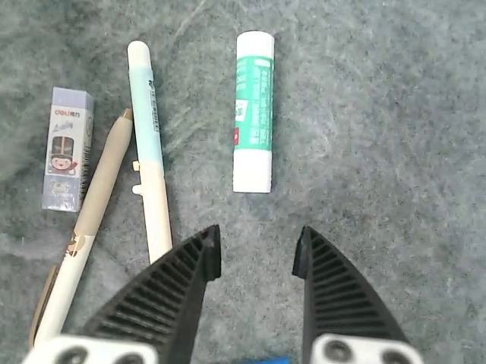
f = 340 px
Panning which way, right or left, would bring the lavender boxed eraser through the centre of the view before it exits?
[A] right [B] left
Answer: B
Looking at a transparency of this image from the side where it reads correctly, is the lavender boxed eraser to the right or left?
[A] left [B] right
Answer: A
